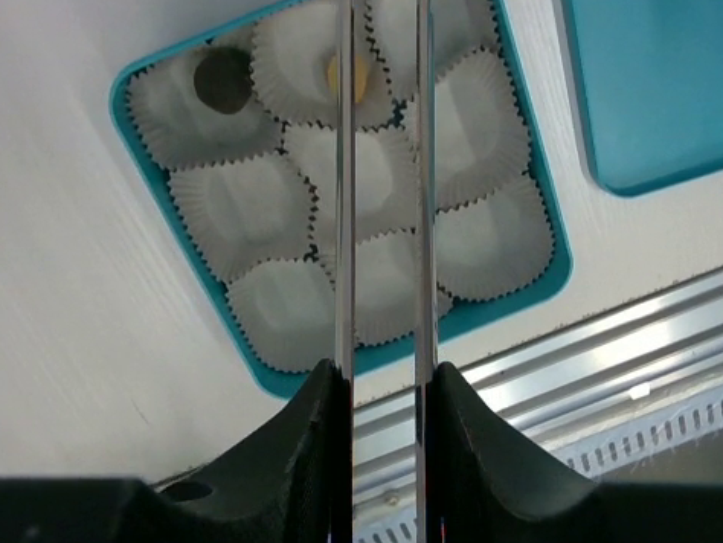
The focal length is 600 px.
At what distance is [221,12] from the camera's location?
1.029 ft

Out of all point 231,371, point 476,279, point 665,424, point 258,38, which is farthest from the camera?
point 665,424

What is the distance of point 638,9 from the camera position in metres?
0.325

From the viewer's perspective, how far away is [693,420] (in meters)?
0.422

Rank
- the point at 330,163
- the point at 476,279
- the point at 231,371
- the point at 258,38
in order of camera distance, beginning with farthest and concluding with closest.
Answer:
1. the point at 231,371
2. the point at 476,279
3. the point at 330,163
4. the point at 258,38

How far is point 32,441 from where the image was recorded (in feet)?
1.281

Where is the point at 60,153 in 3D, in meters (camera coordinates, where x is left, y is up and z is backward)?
(0.160, 0.063, -0.331)

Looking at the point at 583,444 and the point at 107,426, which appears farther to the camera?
the point at 583,444

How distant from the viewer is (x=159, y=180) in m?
0.307

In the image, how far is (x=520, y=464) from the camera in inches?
3.31

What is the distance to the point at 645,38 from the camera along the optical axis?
13.00 inches

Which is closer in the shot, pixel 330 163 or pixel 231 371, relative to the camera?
pixel 330 163

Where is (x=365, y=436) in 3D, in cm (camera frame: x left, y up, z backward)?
(-0.3, -11.4, -40.6)

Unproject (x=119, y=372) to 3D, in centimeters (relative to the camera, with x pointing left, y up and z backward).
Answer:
(15.0, -6.3, -37.8)

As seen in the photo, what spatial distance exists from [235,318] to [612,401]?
268mm

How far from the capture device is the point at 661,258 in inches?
14.84

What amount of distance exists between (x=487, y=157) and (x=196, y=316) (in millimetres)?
195

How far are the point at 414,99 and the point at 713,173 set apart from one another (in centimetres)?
20.0

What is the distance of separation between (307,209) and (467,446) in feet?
0.785

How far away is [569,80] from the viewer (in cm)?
33.6

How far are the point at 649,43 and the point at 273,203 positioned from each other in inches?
8.95

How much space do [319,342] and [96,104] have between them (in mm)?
172
